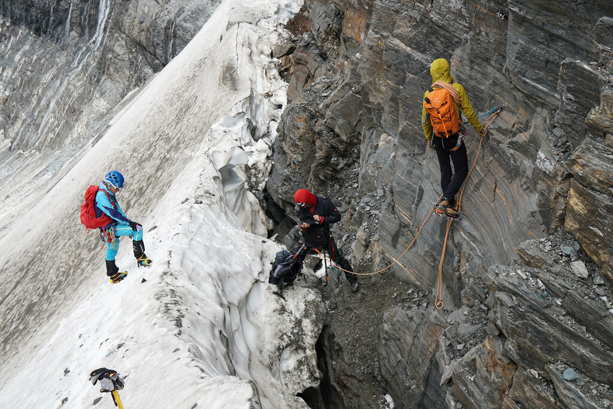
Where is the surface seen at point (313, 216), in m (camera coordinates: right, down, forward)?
(0.16, 0.26, 9.35)

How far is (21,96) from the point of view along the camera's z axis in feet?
147

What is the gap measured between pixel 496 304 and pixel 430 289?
295 centimetres

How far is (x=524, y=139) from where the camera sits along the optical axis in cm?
681

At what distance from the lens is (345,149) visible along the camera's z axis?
13.5 metres

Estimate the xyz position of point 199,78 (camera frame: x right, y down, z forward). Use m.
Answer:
(-5.56, -6.53, 22.02)

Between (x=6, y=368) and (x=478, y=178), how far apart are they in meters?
11.7

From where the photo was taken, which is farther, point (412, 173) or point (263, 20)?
point (263, 20)

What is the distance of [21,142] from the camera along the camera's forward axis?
42.6 meters

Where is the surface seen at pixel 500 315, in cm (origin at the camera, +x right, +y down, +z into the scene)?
(283, 163, 622)

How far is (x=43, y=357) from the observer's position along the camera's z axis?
9.02 meters

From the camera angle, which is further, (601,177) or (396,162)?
(396,162)

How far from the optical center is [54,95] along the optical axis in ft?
140

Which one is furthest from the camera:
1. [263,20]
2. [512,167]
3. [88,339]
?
[263,20]

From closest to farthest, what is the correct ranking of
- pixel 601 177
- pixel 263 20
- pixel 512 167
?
1. pixel 601 177
2. pixel 512 167
3. pixel 263 20

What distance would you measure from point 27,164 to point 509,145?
43425 millimetres

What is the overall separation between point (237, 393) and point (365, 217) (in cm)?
644

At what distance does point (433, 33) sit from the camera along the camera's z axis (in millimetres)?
9023

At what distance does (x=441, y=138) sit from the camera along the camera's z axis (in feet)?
25.2

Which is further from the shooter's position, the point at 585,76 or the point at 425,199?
the point at 425,199

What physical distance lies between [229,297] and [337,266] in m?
2.64

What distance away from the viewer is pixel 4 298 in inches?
578

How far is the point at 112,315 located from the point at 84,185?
12779mm
